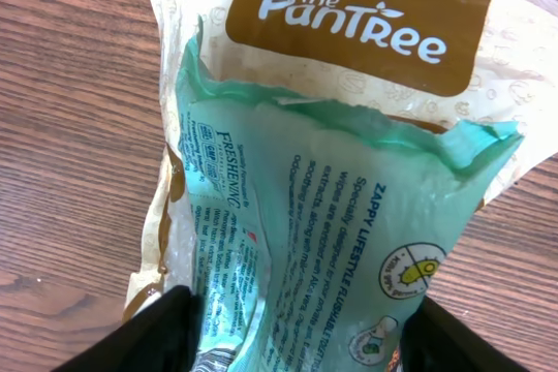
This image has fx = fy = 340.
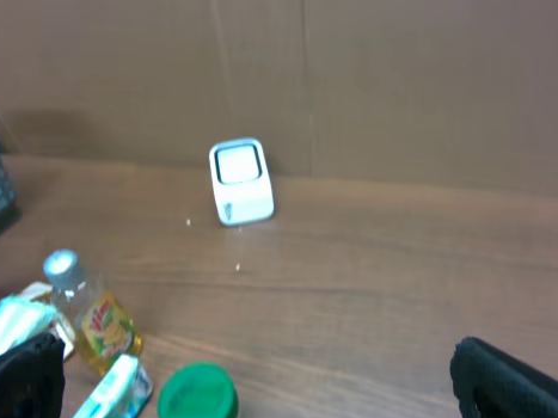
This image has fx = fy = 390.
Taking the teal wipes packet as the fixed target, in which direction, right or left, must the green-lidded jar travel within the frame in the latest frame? Left
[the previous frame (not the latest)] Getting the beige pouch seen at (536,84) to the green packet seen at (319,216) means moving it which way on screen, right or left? Left
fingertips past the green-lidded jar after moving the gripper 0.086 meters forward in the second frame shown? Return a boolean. False
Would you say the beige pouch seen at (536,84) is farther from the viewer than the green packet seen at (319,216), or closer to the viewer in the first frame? Farther
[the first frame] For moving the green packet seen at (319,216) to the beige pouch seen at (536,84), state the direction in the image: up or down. Up
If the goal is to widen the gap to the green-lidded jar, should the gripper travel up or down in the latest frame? Up
